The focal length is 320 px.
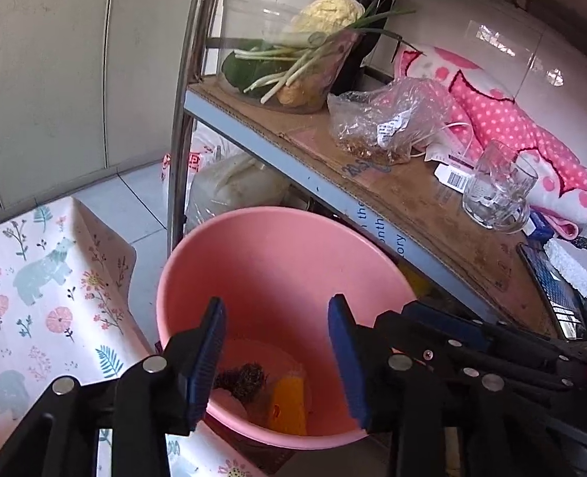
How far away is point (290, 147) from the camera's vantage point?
1.241 feet

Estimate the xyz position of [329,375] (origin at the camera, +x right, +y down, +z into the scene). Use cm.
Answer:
(4.7, 17.7, 38.2)

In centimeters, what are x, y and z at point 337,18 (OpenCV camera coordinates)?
(6.6, -31.2, 37.0)

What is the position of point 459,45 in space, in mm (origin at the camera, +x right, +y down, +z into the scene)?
(341, -382, 487)

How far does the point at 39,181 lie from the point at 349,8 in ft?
3.08

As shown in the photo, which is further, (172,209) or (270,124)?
(172,209)

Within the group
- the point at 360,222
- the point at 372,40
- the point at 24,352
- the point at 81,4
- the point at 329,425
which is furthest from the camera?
the point at 81,4

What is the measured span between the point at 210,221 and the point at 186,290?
0.208ft

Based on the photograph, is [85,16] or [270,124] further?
[85,16]

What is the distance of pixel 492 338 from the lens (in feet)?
0.50

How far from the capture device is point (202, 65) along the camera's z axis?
447 millimetres

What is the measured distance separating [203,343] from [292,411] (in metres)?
0.27

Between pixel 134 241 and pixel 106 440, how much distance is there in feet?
2.59

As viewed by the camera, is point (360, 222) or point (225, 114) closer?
point (360, 222)

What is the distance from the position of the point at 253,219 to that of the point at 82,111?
2.567 ft

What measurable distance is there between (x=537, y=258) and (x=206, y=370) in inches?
17.10

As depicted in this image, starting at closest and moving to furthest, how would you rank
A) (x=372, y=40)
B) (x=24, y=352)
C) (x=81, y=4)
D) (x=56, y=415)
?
(x=56, y=415)
(x=24, y=352)
(x=372, y=40)
(x=81, y=4)

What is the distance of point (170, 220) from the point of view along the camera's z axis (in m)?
0.66

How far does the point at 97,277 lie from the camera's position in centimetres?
20.4

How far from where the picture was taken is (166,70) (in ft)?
2.78

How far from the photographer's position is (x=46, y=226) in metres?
0.21

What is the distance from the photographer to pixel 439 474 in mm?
42

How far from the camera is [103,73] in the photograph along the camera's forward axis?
0.69 metres
